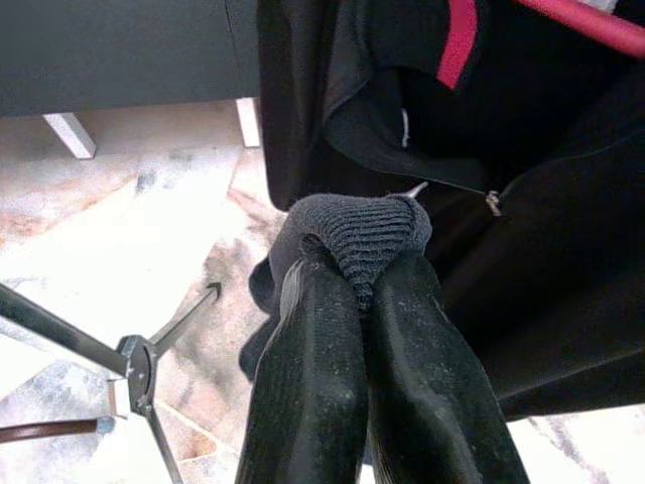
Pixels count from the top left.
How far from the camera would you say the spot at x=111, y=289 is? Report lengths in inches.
32.6 in
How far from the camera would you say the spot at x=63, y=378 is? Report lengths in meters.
0.742 m
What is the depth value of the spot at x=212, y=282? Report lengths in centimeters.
83.4 cm
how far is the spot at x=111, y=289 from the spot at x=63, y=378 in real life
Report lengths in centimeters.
17.9 cm
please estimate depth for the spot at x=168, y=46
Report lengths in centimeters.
65.6 cm
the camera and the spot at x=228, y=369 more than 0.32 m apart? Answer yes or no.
yes
